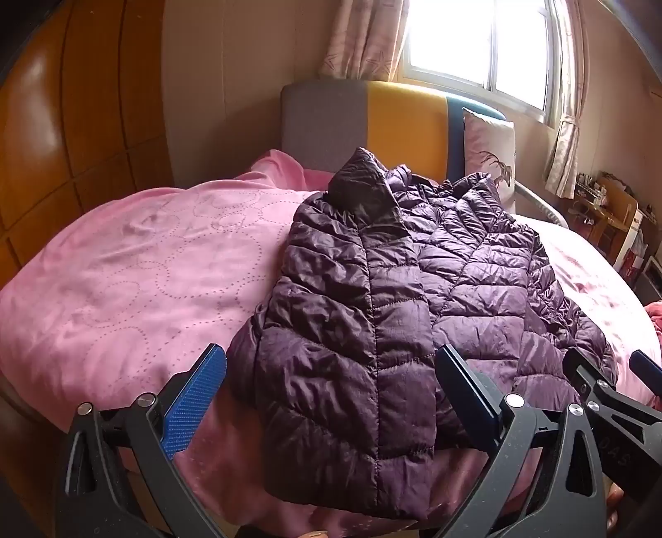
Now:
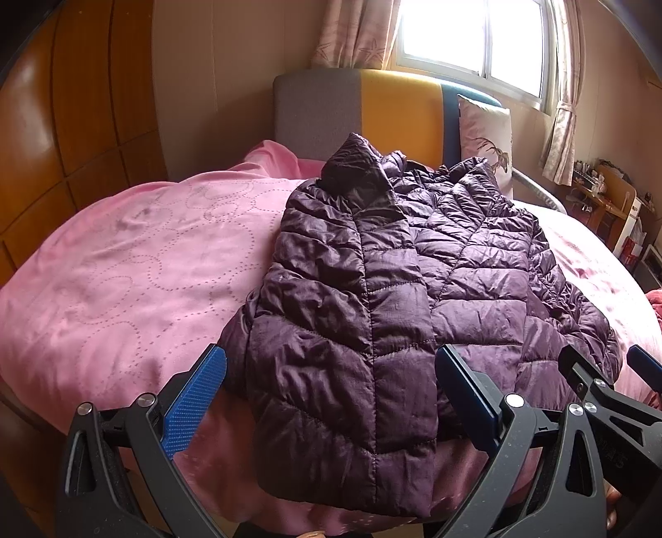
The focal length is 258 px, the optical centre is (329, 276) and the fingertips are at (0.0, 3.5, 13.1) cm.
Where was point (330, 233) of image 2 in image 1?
[337, 249]
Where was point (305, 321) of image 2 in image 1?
[313, 334]
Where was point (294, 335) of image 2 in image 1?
[302, 347]
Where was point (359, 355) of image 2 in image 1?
[364, 367]
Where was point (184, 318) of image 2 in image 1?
[192, 327]
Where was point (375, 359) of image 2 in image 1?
[379, 372]
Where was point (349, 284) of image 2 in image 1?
[355, 299]
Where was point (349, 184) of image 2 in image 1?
[356, 200]
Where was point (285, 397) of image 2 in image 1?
[293, 406]
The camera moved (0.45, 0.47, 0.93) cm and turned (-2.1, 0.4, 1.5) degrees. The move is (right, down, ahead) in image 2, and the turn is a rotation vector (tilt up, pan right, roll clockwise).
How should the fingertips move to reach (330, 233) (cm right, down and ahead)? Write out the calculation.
In image 1: (337, 249)
Lens distortion: small
With the camera's turn undone = (337, 249) rotated by (2.1, -0.4, -1.5) degrees = (334, 239)
Disparity in y = 239 − 233 = 6 px, too small to triangulate
Estimated depth ≈ 25.5 cm
Right of the camera = (x − centre x) × depth ÷ focal length = (330 − 329) × 25.5 ÷ 258 = 0.1 cm
Down from the camera = (y − centre y) × depth ÷ focal length = (233 − 276) × 25.5 ÷ 258 = -4.2 cm
Offset = (right, down, depth) − fingertips = (0.1, -4.2, 25.5) − (0.0, 3.5, 13.1) = (0.1, -7.7, 12.4) cm
Would the fingertips close on that exact spot? no
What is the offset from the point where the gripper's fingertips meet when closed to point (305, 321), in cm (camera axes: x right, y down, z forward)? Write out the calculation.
In image 1: (313, 334)
Lens distortion: small
With the camera's turn undone = (313, 334) rotated by (2.1, -0.4, -1.5) degrees = (313, 325)
Disparity in x = 313 − 305 = 8 px, too small to triangulate
Estimated depth ≈ 17.6 cm
Right of the camera = (x − centre x) × depth ÷ focal length = (305 − 329) × 17.6 ÷ 258 = -1.6 cm
Down from the camera = (y − centre y) × depth ÷ focal length = (321 − 276) × 17.6 ÷ 258 = 3.1 cm
Offset = (right, down, depth) − fingertips = (-1.6, 3.1, 17.6) − (0.0, 3.5, 13.1) = (-1.6, -0.4, 4.5) cm
Would the fingertips close on that exact spot? no
